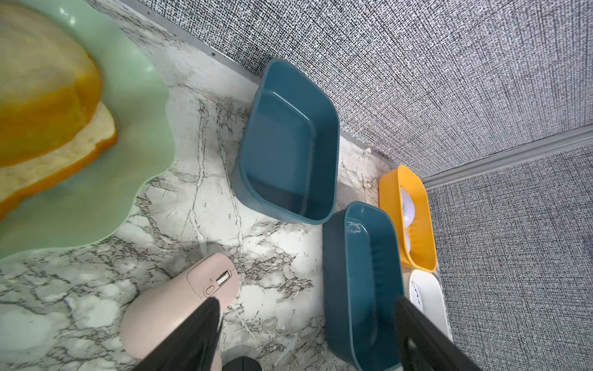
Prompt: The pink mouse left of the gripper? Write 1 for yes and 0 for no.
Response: 1

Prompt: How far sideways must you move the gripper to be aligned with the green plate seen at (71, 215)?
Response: Looks like 0.190 m left.

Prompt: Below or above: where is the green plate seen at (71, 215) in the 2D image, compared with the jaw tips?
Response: The green plate seen at (71, 215) appears above the jaw tips in the 2D image.

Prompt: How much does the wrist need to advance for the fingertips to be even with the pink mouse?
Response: Around 0.062 m forward.

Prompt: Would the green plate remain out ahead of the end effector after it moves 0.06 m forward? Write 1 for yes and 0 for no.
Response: 1

